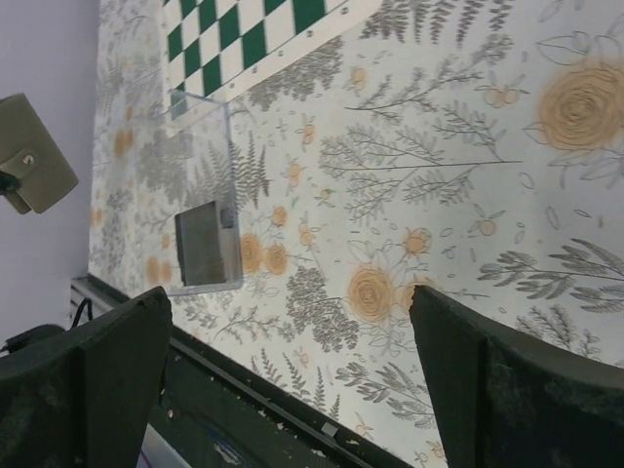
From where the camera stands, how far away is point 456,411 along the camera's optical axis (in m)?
0.108

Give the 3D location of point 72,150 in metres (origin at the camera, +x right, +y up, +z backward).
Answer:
(-0.459, 0.160, -0.784)

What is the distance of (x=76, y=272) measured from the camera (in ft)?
2.693

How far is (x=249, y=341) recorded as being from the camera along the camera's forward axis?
413 millimetres

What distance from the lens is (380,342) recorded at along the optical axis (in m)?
0.307

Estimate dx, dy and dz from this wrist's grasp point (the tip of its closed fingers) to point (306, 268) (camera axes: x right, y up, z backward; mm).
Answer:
(2, -9, -209)

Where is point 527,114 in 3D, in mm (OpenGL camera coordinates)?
(120, 66, -239)

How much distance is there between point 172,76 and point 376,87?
320mm

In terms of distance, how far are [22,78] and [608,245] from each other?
0.867 m

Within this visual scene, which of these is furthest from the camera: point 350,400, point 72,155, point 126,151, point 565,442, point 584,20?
point 72,155

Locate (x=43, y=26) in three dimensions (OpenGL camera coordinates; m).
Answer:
(-0.475, 0.366, -0.721)

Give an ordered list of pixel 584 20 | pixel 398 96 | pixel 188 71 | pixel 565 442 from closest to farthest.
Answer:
1. pixel 565 442
2. pixel 584 20
3. pixel 398 96
4. pixel 188 71

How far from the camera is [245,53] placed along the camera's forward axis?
0.416m

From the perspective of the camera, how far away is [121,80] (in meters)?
0.636

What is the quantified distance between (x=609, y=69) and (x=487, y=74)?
2.38 inches

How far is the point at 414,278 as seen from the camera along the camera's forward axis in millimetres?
287

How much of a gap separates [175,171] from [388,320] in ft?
1.113

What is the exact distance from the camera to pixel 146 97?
1.880ft

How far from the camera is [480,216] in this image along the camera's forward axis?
0.843ft

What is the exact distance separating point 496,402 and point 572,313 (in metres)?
0.168

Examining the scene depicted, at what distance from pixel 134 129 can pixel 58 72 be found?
0.289m

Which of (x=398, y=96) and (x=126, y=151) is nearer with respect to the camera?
(x=398, y=96)

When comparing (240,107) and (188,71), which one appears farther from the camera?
(188,71)

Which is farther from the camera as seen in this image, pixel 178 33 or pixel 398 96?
pixel 178 33

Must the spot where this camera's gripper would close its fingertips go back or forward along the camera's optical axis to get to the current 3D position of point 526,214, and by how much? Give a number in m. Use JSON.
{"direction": "forward", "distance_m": 0.090}

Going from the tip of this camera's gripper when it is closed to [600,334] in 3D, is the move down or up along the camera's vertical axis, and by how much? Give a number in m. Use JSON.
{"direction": "down", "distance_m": 0.031}

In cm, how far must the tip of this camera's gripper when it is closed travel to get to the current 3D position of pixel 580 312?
16.4
